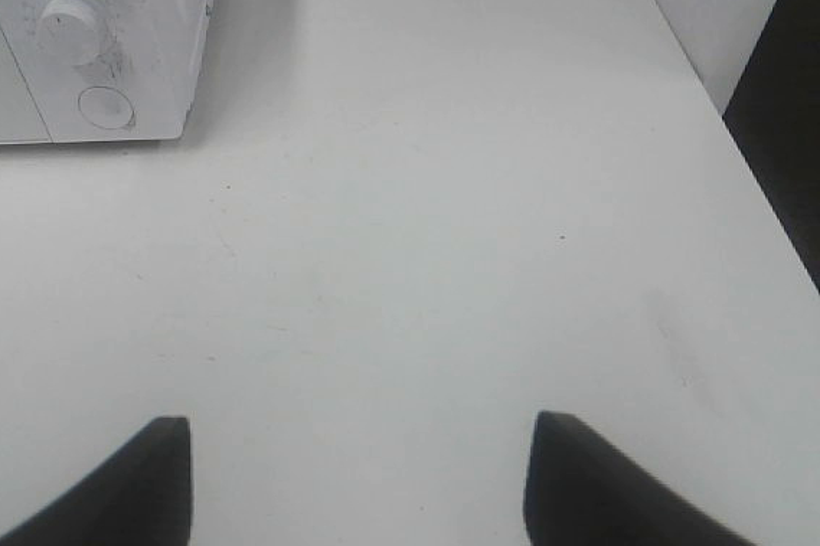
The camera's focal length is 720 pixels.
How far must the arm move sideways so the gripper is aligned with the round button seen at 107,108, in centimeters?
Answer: I need to move sideways to line up with the round button seen at 107,108, and the move is 16.4 centimeters left.
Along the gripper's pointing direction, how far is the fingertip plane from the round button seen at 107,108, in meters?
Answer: Along the tool axis, the round button seen at 107,108 sits beyond the tool tip by 0.408 meters.
